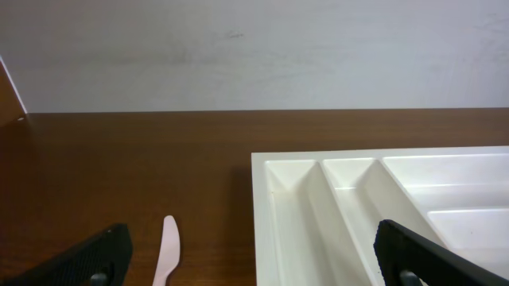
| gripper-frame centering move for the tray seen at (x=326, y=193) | 87 mm right / 121 mm down. |
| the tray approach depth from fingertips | 186 mm. |
